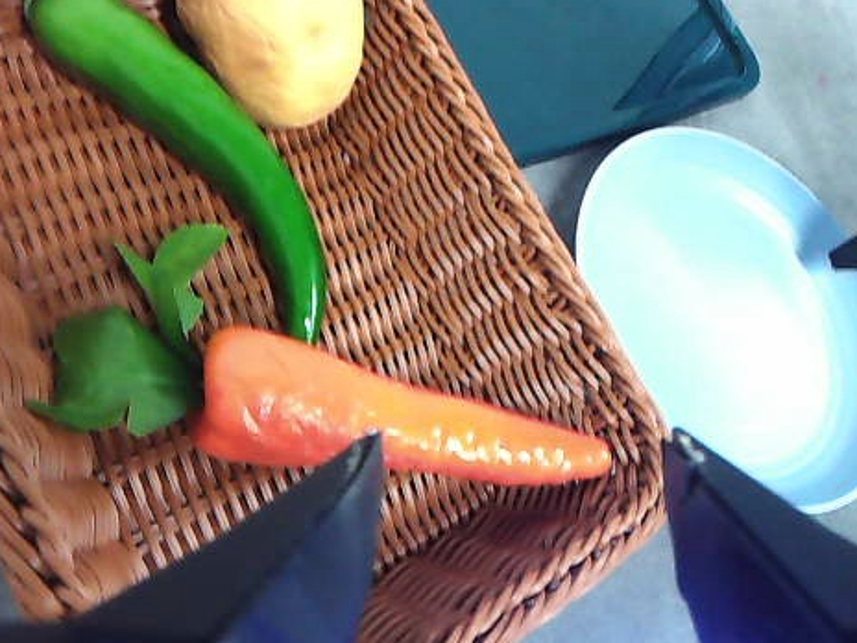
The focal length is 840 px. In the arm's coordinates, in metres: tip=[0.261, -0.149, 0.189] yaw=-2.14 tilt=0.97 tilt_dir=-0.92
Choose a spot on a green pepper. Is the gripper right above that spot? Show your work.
Green pepper: at (82, 21)
Spot straight below the gripper: (284, 624)
Error right in the image ≈ -0.102 m
Error up in the image ≈ 0.177 m
Image right, in the arm's axes = (cos(yaw), sin(yaw)) = (cos(-2.14), sin(-2.14)) = (-0.539, -0.842)
Image up, in the arm's axes = (-sin(yaw), cos(yaw)) = (0.842, -0.539)
Move = error right · image right + error up · image up = -0.102 · (-0.539, -0.842) + 0.177 · (0.842, -0.539) = (0.204, -0.010) m
New position = tip + move = (0.261, -0.149) + (0.204, -0.010) = (0.465, -0.159) m
Distance to move = √(0.204² + (-0.010)²) = 0.204 m
Lined up (within 0.02 m)? 0.204 ≥ 0.02, so no
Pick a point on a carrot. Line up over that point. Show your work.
Carrot: at (287, 403)
Spot straight below the gripper: (284, 624)
Error right in the image ≈ -0.017 m
Error up in the image ≈ 0.056 m
Image right, in the arm's axes = (cos(yaw), sin(yaw)) = (cos(-2.14), sin(-2.14)) = (-0.539, -0.842)
Image up, in the arm's axes = (-sin(yaw), cos(yaw)) = (0.842, -0.539)
Move = error right · image right + error up · image up = -0.017 · (-0.539, -0.842) + 0.056 · (0.842, -0.539) = (0.056, -0.016) m
New position = tip + move = (0.261, -0.149) + (0.056, -0.016) = (0.317, -0.165) m
Distance to move = √(0.056² + (-0.016)²) = 0.058 m
Already lined up (within 0.02 m)? 0.058 ≥ 0.02, so no
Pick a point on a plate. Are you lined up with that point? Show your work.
Plate: at (763, 348)
Spot straight below the gripper: (284, 624)
Error right in the image ≈ 0.224 m
Error up in the image ≈ 0.148 m
Image right, in the arm's axes = (cos(yaw), sin(yaw)) = (cos(-2.14), sin(-2.14)) = (-0.539, -0.842)
Image up, in the arm's axes = (-sin(yaw), cos(yaw)) = (0.842, -0.539)
Move = error right · image right + error up · image up = 0.224 · (-0.539, -0.842) + 0.148 · (0.842, -0.539) = (0.004, -0.268) m
New position = tip + move = (0.261, -0.149) + (0.004, -0.268) = (0.265, -0.417) m
Distance to move = √(0.004² + (-0.268)²) = 0.268 m
Lined up (within 0.02 m)? 0.268 ≥ 0.02, so no
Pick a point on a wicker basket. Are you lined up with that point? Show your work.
Wicker basket: at (460, 296)
Spot straight below the gripper: (284, 624)
Error right in the image ≈ 0.046 m
Error up in the image ≈ 0.120 m
Image right, in the arm's axes = (cos(yaw), sin(yaw)) = (cos(-2.14), sin(-2.14)) = (-0.539, -0.842)
Image up, in the arm's axes = (-sin(yaw), cos(yaw)) = (0.842, -0.539)
Move = error right · image right + error up · image up = 0.046 · (-0.539, -0.842) + 0.120 · (0.842, -0.539) = (0.076, -0.103) m
New position = tip + move = (0.261, -0.149) + (0.076, -0.103) = (0.337, -0.252) m
Distance to move = √(0.076² + (-0.103)²) = 0.128 m
Lined up (within 0.02 m)? 0.128 ≥ 0.02, so no
